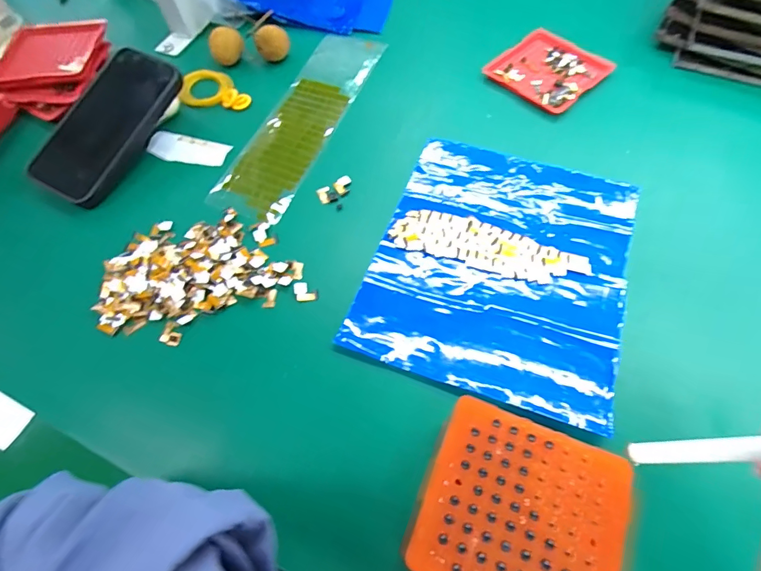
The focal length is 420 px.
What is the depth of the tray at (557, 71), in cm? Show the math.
Edge pixels: (482, 73), (615, 64)
Physical span ~ 14.2 cm
Apparent span = sqrt((615 - 482)**2 + (73 - 64)**2) = 133 px
Distance = focal length * physical span / apparent span = 420 * 14.2 / 133 = 44.8 cm
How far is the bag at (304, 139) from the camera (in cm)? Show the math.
Edge pixels: (367, 39), (239, 211)
Physical span ~ 22.2 cm
Apparent span = sqrt((367 - 239)**2 + (211 - 39)**2) = 214 px
Distance = focal length * physical span / apparent span = 420 * 22.2 / 214 = 43.6 cm
